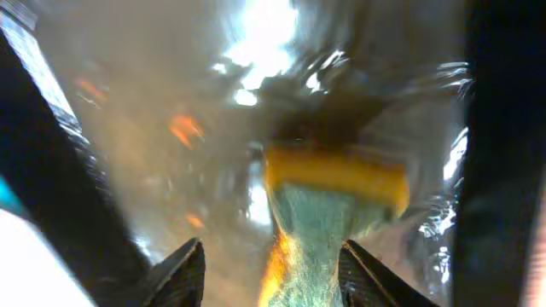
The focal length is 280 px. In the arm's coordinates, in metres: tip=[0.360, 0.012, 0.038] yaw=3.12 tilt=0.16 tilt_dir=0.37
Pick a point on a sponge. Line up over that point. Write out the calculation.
Sponge: pixel (332, 184)
Where the gripper would land: (277, 219)
Offset right in the image ≈ 0.021 m
Offset up in the image ≈ 0.015 m
Image right, in the arm's axes = (cos(yaw), sin(yaw)) = (cos(3.12), sin(3.12)) = (-1.000, 0.022)
Image up, in the arm's axes = (-sin(yaw), cos(yaw)) = (-0.022, -1.000)
Move = offset right × image right + offset up × image up = 0.021 × (-1.000, 0.022) + 0.015 × (-0.022, -1.000) = (-0.021, -0.015) m
Goal = tip + move = (0.360, 0.012) + (-0.021, -0.015) = (0.339, -0.003) m
Distance to move = √((-0.021)² + (-0.015)²) = 0.026 m
Lined up to begin with (within 0.02 m)? 0.026 ≥ 0.02, so no
